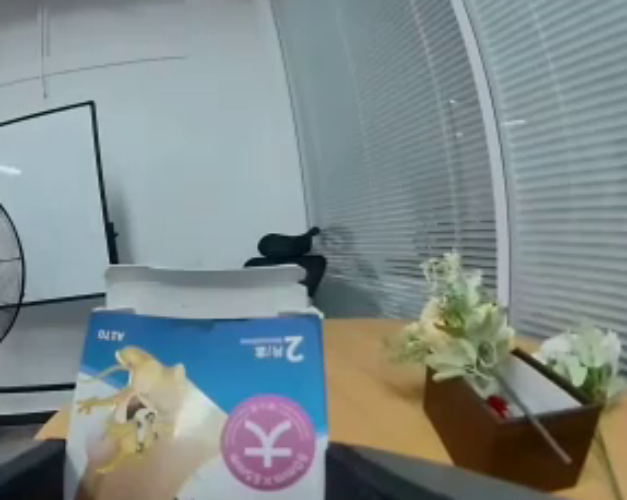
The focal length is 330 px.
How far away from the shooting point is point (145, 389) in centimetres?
8.3

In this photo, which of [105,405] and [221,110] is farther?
[221,110]

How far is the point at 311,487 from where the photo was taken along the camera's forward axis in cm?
7.9

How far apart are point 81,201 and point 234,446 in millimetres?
1446

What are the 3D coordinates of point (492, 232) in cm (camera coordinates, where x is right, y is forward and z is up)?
(43.8, 82.5, 4.7)

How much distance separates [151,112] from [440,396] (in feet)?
5.990

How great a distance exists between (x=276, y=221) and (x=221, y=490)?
175.1 cm

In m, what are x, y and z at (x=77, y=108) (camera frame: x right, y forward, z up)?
(-0.968, 1.137, 0.664)

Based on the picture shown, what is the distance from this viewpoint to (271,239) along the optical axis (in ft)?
5.326

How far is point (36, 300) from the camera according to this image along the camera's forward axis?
1051 millimetres

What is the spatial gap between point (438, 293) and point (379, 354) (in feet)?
0.898

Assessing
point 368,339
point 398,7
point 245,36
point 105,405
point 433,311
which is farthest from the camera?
point 245,36

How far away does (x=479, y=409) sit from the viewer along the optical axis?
31.4 centimetres

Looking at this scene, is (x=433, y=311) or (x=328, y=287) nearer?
(x=433, y=311)

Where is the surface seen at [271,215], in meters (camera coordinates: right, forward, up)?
(-0.218, 1.809, 0.192)

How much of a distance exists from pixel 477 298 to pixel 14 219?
159.1 cm

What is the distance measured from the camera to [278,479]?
7.8 centimetres

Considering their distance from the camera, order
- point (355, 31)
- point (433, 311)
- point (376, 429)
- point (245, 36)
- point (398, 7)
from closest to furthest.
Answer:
point (376, 429), point (433, 311), point (398, 7), point (355, 31), point (245, 36)

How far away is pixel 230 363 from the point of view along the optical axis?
0.093m

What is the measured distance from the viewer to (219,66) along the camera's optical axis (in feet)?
5.752

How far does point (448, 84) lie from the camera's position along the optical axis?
0.871 metres

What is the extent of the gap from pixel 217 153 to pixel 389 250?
3.488 feet

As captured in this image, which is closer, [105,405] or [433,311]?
[105,405]
